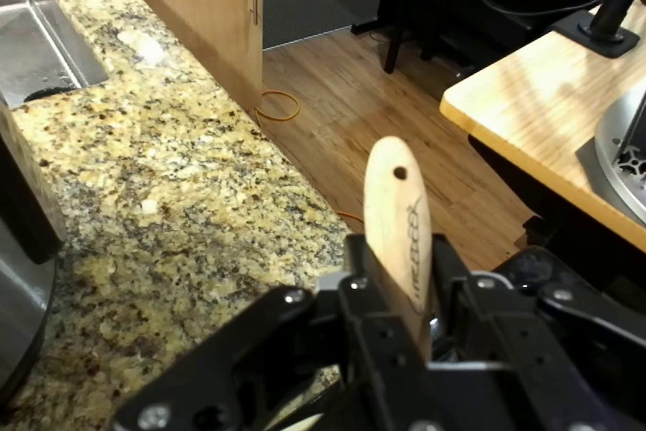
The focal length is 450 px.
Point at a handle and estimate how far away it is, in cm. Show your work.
Location: (398, 231)
Edges: (372, 251), (431, 246)
Size in pixels = sqrt((431 - 372)^2 + (251 - 246)^2) = 59 px
True size: about 1.9 cm
Distance from the camera = focal length * true size / size in pixels = 450 * 1.9 / 59 = 14.5 cm
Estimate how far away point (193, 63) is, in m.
0.502
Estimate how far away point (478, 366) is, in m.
0.097
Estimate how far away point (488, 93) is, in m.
0.461
